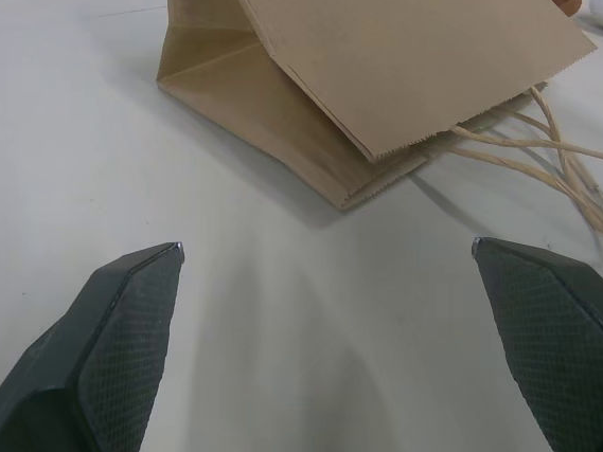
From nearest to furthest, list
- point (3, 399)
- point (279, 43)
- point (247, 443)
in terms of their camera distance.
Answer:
point (3, 399) → point (247, 443) → point (279, 43)

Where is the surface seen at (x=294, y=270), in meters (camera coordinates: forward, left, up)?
(0.154, 0.003, -0.016)

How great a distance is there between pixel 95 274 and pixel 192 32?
0.167 meters

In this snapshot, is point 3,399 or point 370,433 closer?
point 3,399

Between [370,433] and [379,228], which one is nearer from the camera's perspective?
[370,433]

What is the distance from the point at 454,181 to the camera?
205 mm

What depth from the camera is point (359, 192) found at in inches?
7.37

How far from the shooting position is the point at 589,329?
6.4cm

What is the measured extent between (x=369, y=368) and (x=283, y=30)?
13.2cm

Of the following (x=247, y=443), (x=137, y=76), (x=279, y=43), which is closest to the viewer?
(x=247, y=443)

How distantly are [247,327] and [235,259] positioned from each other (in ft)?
0.094

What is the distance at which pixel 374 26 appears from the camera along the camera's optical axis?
19.2 centimetres

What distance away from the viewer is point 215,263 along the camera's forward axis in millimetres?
151

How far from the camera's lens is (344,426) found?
11.7 cm

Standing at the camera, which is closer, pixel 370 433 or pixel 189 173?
pixel 370 433

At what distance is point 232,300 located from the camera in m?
0.141

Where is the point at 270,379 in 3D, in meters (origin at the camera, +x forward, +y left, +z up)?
(0.124, 0.009, -0.046)

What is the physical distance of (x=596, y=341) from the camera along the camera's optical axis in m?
0.062

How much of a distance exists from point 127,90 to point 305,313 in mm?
161

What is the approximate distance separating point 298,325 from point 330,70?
0.101m

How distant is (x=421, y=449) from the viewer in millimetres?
113

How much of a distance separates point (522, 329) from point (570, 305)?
0.050ft

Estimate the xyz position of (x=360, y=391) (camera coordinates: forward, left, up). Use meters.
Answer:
(0.125, -0.018, -0.050)
